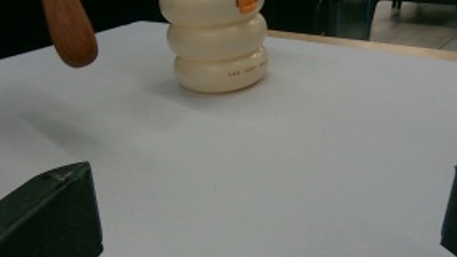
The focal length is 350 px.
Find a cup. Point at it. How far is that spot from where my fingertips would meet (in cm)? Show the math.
Where the fingertips would meet: at (273, 199), depth ≈ 11.2 cm
Cup: at (218, 37), depth ≈ 32.3 cm
Ahead = object depth − fingertip depth = 32.3 − 11.2 = 21.1 cm
Right of the fingertips ≈ -3.4 cm
Down from the fingertips ≈ -13.8 cm
Distance = √(ahead² + right² + down²) = √(21.1² + (-3.4)² + (-13.8)²) = 25.4 cm
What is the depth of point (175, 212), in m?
0.216
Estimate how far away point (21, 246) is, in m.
0.062
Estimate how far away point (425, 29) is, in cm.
289.1
